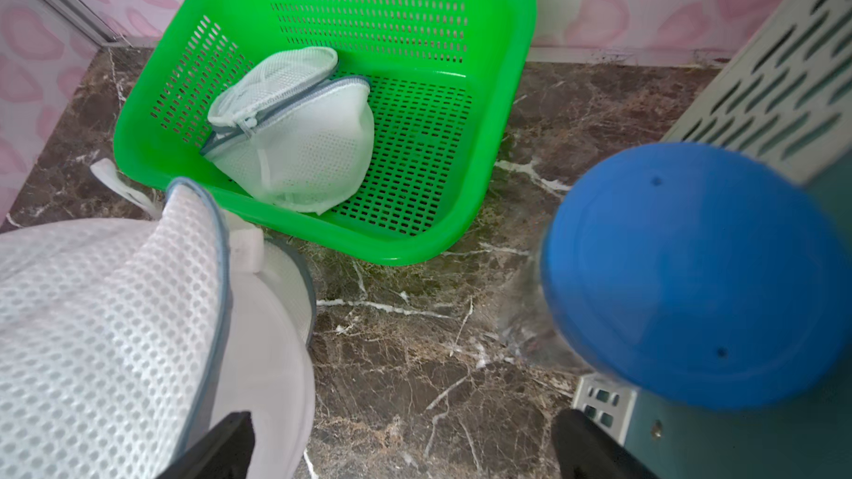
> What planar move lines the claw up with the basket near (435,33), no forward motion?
0.035 metres to the right, 0.132 metres up.
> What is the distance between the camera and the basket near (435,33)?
0.329 metres.
